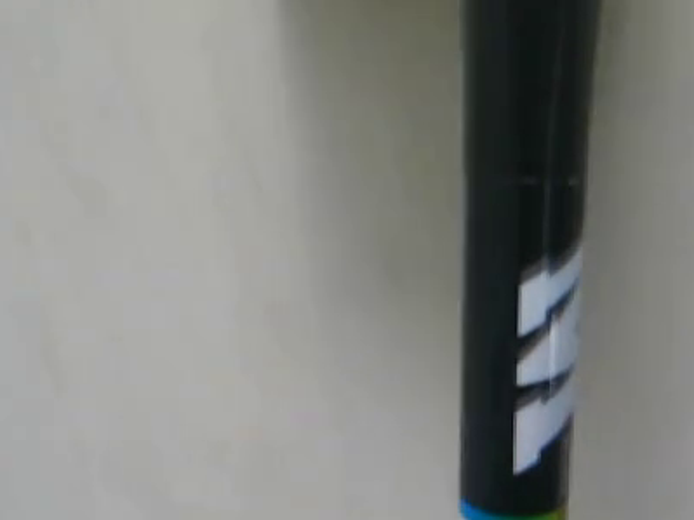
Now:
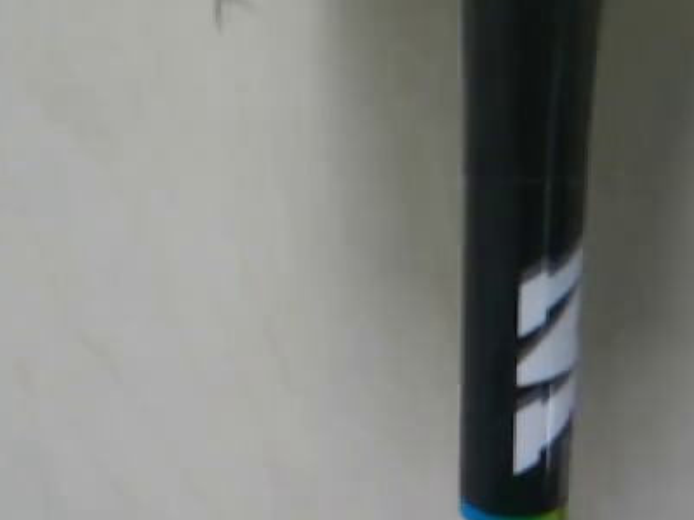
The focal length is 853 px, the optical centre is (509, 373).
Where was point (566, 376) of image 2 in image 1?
moved
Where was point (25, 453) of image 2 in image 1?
[32, 311]
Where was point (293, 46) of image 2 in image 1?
out of view
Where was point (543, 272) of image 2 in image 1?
moved
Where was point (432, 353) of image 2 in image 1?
[397, 158]
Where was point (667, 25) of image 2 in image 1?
out of view
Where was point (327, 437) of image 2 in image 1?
[308, 259]
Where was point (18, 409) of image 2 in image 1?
[23, 267]
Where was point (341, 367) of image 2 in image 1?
[315, 185]
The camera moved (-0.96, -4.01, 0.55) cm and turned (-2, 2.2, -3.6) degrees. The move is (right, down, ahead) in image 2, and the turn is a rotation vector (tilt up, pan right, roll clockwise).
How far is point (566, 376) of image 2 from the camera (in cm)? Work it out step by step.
Same point in image 1: it moved, so can't triangulate
Depth ≈ 10.5 cm
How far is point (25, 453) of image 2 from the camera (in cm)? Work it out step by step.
Same point in image 1: (32, 311)
Lens distortion: small
With the camera's turn undone = (32, 311) rotated by (2, -2.2, 3.6) degrees = (-8, 248)
Shift in y = 248 − 453 = -205 px
Pixels from centre = 248 − 373 = -125 px
Depth = (focal length × move down − pixels from centre × move ahead) ÷ shift = (853 × (-4.01) − (-125) × 0.55) ÷ (-205) = (-3420.53 − (-68.75)) ÷ (-205) = -3351.78 ÷ (-205) = 16.4 cm
